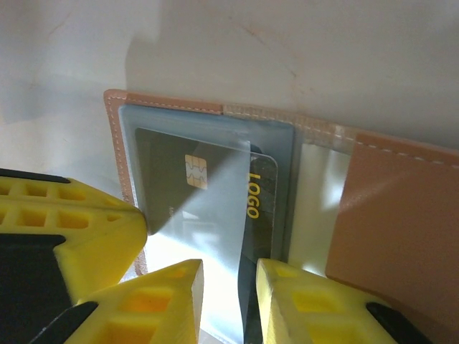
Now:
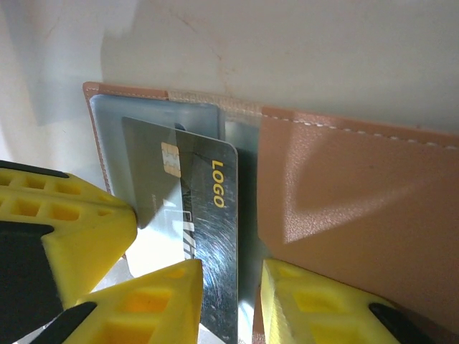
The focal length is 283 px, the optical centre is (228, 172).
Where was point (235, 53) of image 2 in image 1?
[316, 71]
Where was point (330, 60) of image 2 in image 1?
[444, 87]
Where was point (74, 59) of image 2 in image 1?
[88, 61]
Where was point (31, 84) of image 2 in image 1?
[22, 85]
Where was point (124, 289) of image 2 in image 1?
on the gripper
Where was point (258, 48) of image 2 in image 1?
[349, 68]
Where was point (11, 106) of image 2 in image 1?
out of view
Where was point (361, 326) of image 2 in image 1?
on the gripper
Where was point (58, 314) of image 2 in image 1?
on the gripper
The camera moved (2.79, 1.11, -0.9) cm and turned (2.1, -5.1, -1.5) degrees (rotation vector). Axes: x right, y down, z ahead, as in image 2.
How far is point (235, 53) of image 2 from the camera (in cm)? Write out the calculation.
Same point in image 1: (316, 71)
Lens distortion: small
With the camera's turn undone = (316, 71) rotated by (-2.1, 5.1, 1.5) degrees = (346, 82)
Shift in x = 346 - 235 = 111 px
Pixels from centre = 346 - 228 = 118 px
Depth = (focal length * move right - pixels from centre * move ahead) / shift = (283 * 2.79 - 118 * (-0.9)) / 111 = (789.57 - (-106.2)) / 111 = 895.77 / 111 = 8.1 cm
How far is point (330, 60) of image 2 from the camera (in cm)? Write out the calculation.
Same point in image 1: (444, 87)
Lens distortion: small
With the camera's turn undone = (444, 87) rotated by (-2.1, 5.1, 1.5) degrees = (487, 98)
Shift in x = 487 - 330 = 157 px
Pixels from centre = 487 - 228 = 259 px
Depth = (focal length * move right - pixels from centre * move ahead) / shift = (283 * 2.79 - 259 * (-0.9)) / 157 = (789.57 - (-233.1)) / 157 = 1022.67 / 157 = 6.5 cm
